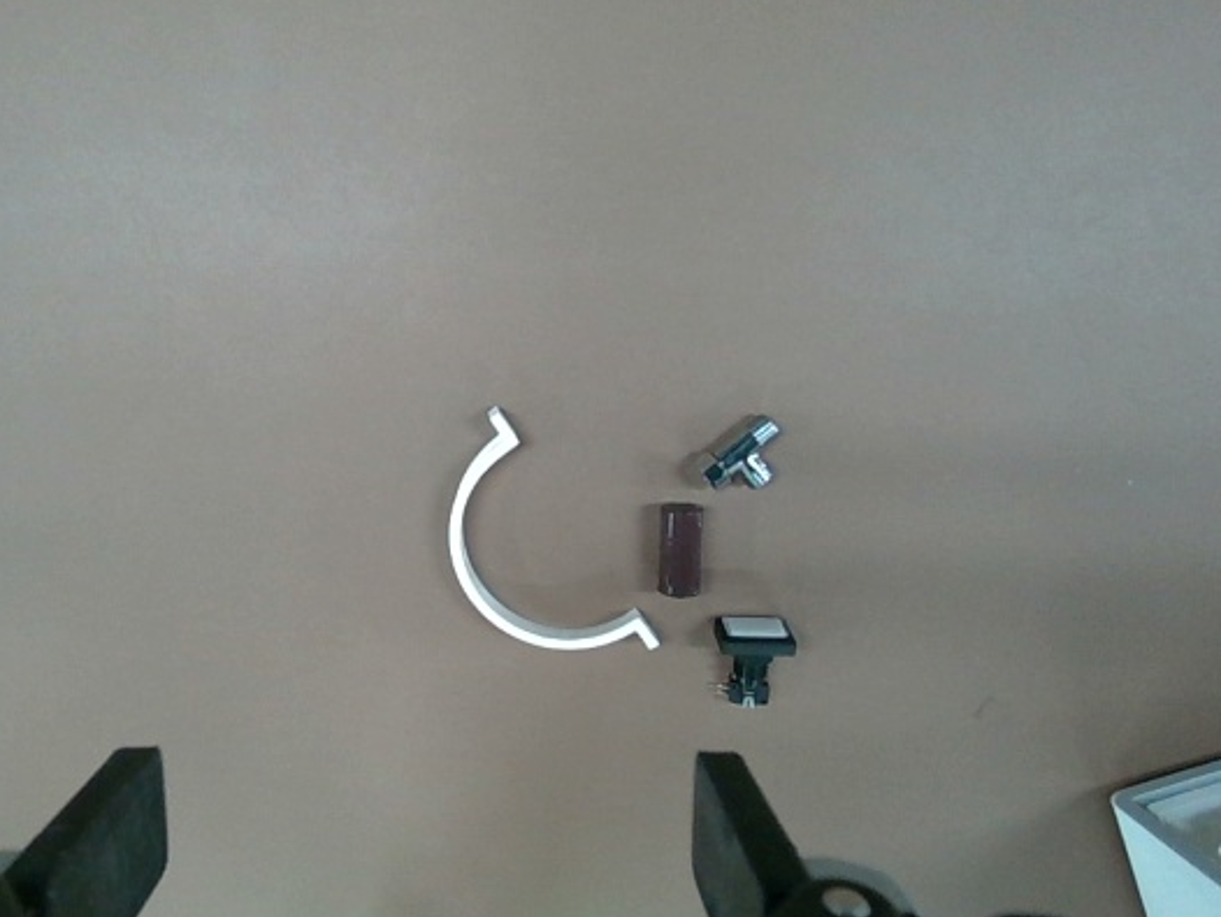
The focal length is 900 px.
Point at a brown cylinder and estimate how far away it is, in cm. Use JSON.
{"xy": [681, 521], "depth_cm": 60.6}
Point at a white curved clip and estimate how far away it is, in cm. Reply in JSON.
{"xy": [521, 627], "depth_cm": 63.1}
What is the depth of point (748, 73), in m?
0.58
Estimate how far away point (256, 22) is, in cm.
58.7
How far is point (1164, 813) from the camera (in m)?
0.62
